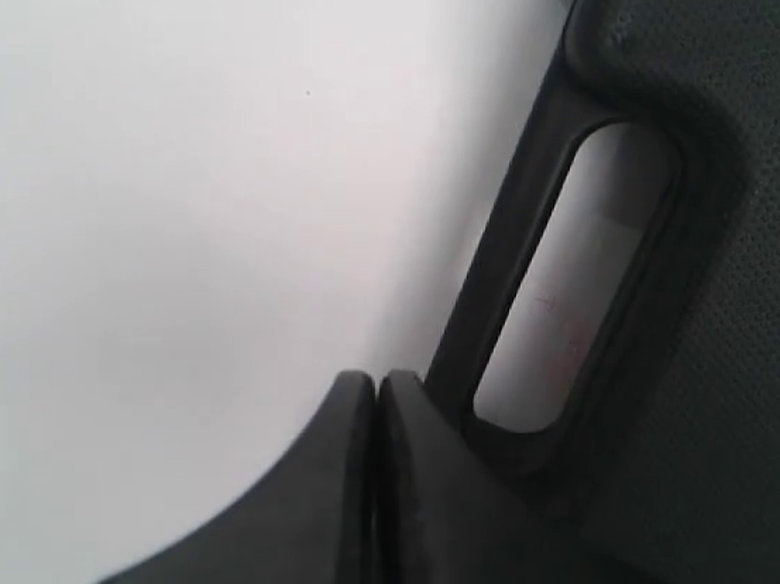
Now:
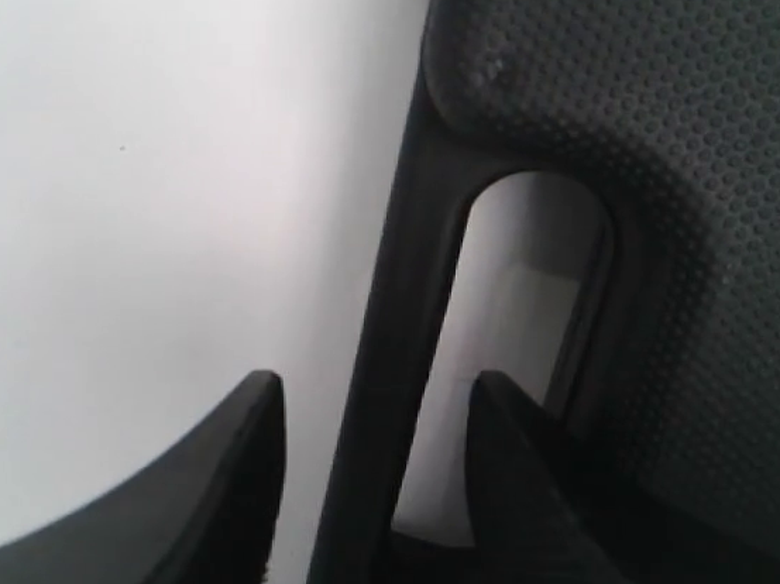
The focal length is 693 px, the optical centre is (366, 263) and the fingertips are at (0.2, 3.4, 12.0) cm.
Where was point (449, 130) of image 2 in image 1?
[577, 79]
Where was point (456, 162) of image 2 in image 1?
[575, 107]
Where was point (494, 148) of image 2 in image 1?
[607, 97]
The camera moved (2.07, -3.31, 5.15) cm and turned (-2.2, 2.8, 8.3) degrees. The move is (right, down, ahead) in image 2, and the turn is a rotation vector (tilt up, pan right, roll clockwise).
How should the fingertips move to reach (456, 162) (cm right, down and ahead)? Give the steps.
Match in image 1: (575, 107)
Lens distortion: small
Corrected for the turn = (575, 107) rotated by (2.2, -2.8, -8.3) degrees = (514, 55)
Parallax in y = 55 - 162 = -107 px
Pixels from centre = 55 - 263 = -208 px
Depth = (focal length × move down - pixels from centre × move ahead) / parallax = (693 × (-3.31) - (-208) × 5.15) / (-107) = (-2293.83 - (-1071.2)) / (-107) = -1222.63 / (-107) = 11.4 cm
Right of the camera = (x - centre x) × depth / focal length = (456 - 366) × 11.4 / 693 = 1.5 cm
Down from the camera = (y - centre y) × depth / focal length = (162 - 263) × 11.4 / 693 = -1.7 cm
From the fingertips = (right, down, depth) - fingertips = (1.5, -1.7, 11.4) - (0.2, 3.4, 12.0) = (1.3, -5.1, -0.6) cm
Between the fingers? no
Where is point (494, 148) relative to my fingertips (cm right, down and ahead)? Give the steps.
Match in image 1: (607, 97)
Lens distortion: small
Corrected for the turn = (607, 97) rotated by (2.2, -2.8, -8.3) degrees = (544, 41)
Parallax in y = 41 - 148 = -107 px
Pixels from centre = 41 - 263 = -222 px
Depth = (focal length × move down - pixels from centre × move ahead) / parallax = (693 × (-3.31) - (-222) × 5.15) / (-107) = (-2293.83 - (-1143.3)) / (-107) = -1150.53 / (-107) = 10.8 cm
Right of the camera = (x - centre x) × depth / focal length = (494 - 366) × 10.8 / 693 = 2.0 cm
Down from the camera = (y - centre y) × depth / focal length = (148 - 263) × 10.8 / 693 = -1.8 cm
From the fingertips = (right, down, depth) - fingertips = (2.0, -1.8, 10.8) - (0.2, 3.4, 12.0) = (1.8, -5.2, -1.2) cm
Between the fingers? no
